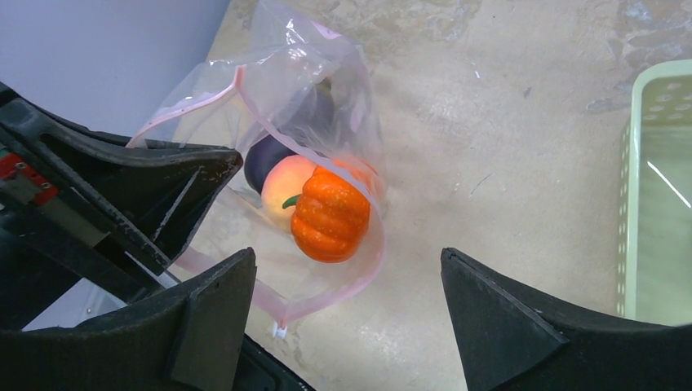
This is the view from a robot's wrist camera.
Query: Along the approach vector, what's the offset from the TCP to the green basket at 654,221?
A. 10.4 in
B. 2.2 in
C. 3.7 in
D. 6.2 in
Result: C
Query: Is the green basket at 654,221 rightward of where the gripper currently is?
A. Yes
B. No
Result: A
